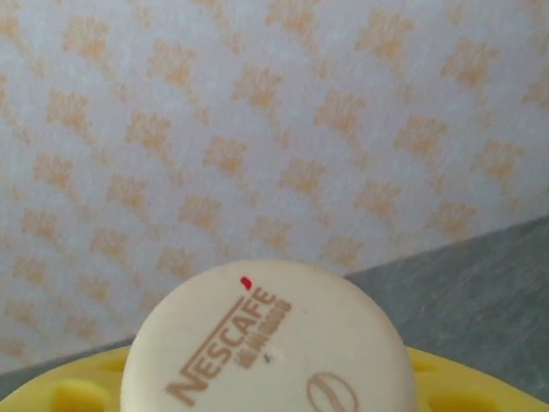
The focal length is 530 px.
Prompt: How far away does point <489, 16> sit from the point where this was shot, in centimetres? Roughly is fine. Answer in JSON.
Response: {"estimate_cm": 50}

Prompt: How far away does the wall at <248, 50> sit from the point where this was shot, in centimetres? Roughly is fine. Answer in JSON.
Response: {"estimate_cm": 54}

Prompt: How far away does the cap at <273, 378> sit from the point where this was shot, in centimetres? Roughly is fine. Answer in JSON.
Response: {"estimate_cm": 6}

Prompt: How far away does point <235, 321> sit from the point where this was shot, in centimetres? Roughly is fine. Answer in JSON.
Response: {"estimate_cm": 7}

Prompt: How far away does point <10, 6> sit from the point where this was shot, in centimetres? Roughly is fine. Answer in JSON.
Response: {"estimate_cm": 54}

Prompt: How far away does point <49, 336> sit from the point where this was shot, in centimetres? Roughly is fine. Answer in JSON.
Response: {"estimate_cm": 85}

